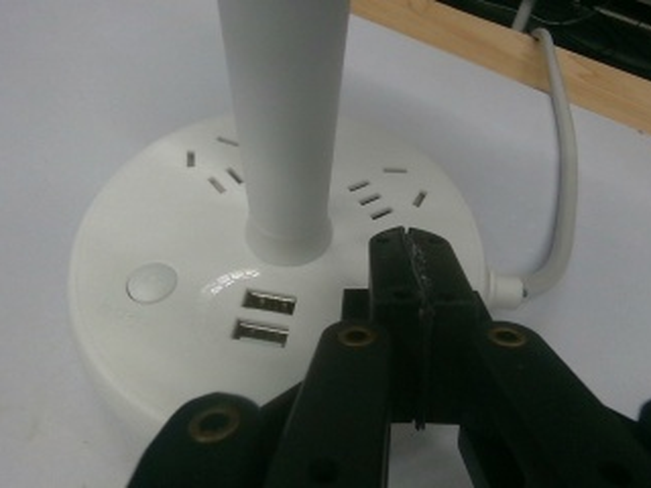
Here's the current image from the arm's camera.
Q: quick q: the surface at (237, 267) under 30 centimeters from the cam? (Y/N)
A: Y
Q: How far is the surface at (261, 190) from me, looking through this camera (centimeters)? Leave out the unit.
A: 10.6
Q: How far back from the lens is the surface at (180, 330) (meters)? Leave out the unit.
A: 0.110
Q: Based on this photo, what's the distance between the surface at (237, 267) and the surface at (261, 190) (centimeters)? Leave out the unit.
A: 2.5
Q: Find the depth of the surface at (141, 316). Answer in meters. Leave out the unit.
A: 0.112
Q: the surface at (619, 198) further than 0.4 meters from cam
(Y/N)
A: N
